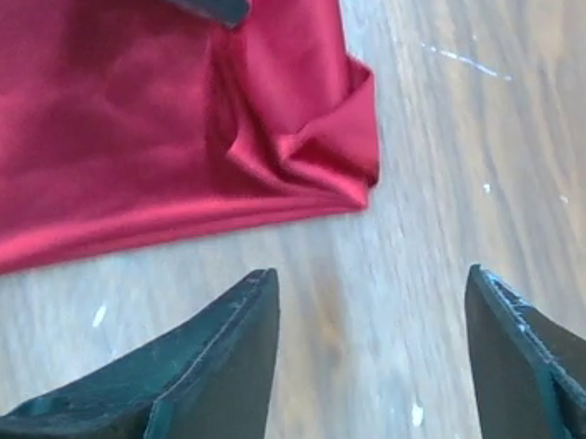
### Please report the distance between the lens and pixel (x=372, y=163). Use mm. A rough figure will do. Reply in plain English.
281 mm.

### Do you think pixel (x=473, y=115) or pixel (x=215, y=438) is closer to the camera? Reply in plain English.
Pixel (x=215, y=438), by the look of it.

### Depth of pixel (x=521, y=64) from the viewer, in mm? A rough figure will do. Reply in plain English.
It's about 293 mm away.

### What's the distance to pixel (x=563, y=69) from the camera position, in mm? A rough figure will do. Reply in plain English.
Close to 293 mm.

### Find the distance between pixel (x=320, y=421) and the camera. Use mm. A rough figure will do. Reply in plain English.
Estimated at 281 mm.

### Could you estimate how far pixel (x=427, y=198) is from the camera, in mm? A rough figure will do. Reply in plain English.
That's 288 mm.

